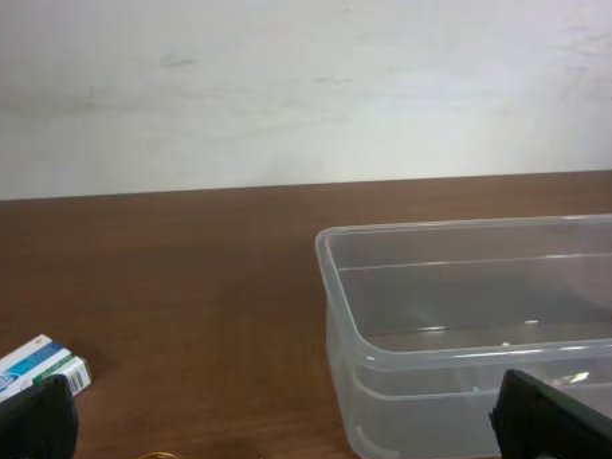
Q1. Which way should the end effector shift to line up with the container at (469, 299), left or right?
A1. right

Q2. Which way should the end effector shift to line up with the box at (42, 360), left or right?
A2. left

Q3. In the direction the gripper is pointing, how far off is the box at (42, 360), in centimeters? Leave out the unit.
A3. 16.3

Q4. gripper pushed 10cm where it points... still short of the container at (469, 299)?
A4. Yes

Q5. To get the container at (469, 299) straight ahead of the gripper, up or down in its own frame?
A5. down

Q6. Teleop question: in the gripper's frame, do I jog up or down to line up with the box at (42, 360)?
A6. down

